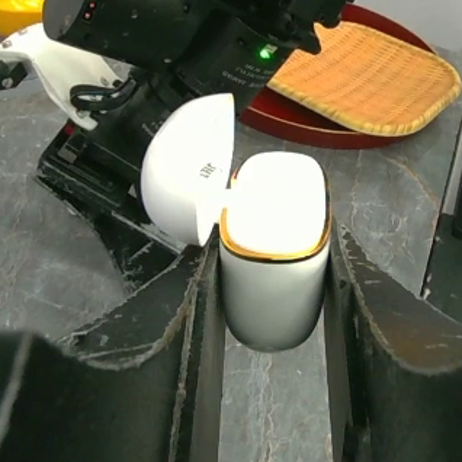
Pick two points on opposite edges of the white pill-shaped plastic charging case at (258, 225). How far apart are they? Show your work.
Real size: about 5.2 cm
Edges: (177, 111), (319, 310)
Apparent size = sqrt((319 - 177)^2 + (310 - 111)^2) = 244 px
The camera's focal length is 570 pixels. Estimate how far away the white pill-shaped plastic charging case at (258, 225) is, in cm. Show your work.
Depth = focal length * real size / apparent size = 570 * 5.2 / 244 = 12.1 cm
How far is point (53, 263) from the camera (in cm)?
40.0
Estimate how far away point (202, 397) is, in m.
0.086
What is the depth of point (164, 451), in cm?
6.1
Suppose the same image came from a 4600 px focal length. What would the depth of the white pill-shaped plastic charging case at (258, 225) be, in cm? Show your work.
Depth = focal length * real size / apparent size = 4600 * 5.2 / 244 = 98.0 cm
